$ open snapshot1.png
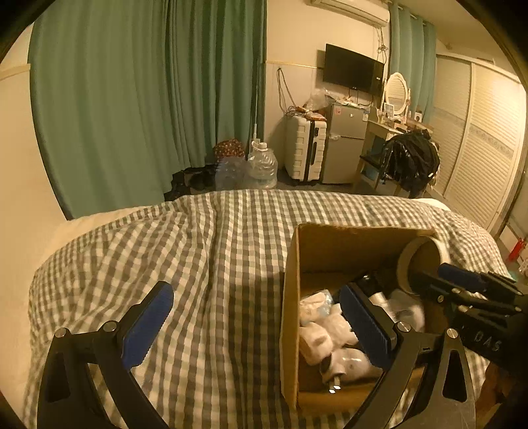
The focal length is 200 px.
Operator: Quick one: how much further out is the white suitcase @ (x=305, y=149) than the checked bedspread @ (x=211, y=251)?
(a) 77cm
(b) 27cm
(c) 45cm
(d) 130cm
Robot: (d) 130cm
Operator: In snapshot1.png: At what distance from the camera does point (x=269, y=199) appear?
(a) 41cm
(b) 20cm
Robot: (a) 41cm
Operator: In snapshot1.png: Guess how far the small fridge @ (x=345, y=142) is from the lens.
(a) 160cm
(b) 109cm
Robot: (a) 160cm
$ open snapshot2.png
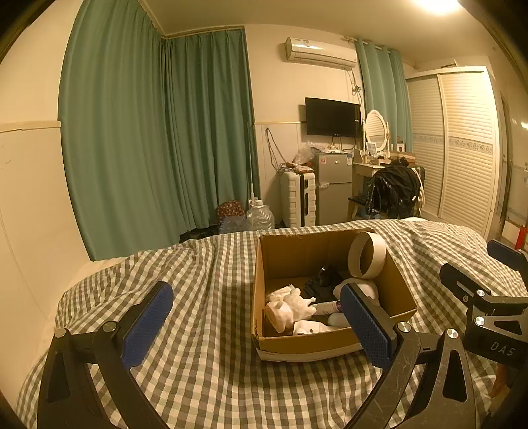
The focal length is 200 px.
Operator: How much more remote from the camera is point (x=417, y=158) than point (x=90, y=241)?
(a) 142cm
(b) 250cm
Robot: (a) 142cm
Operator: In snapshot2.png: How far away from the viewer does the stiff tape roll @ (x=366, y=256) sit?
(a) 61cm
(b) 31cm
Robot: (b) 31cm
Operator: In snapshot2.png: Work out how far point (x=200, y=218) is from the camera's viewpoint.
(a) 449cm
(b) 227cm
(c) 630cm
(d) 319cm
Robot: (b) 227cm
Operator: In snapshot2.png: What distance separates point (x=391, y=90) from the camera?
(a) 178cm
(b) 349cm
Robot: (a) 178cm
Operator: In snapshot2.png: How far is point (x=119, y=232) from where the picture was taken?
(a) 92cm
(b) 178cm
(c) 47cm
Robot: (a) 92cm
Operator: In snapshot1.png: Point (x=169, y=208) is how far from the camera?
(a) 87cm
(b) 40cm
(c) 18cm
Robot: (b) 40cm
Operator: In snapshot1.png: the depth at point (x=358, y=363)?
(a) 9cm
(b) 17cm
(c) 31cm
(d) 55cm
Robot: (b) 17cm
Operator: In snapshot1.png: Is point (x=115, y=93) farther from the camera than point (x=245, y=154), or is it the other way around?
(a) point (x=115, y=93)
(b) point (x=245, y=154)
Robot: (b) point (x=245, y=154)
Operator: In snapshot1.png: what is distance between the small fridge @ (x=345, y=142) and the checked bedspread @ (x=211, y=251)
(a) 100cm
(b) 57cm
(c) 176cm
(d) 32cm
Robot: (c) 176cm
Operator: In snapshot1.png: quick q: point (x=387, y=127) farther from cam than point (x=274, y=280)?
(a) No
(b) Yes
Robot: (b) Yes
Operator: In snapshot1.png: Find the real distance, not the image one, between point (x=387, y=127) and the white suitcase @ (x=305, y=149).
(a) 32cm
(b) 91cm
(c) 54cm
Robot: (b) 91cm
